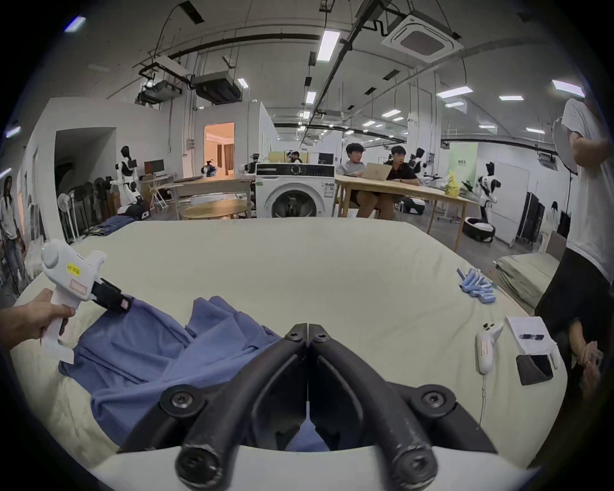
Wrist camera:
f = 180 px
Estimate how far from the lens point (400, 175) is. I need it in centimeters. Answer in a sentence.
Measured from the camera, point (400, 175) is 201.8 cm away.
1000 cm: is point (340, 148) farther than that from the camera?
No.
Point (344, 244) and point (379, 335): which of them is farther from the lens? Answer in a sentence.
In terms of distance to the camera, between point (344, 244) and point (379, 335) the larger belongs to point (344, 244).
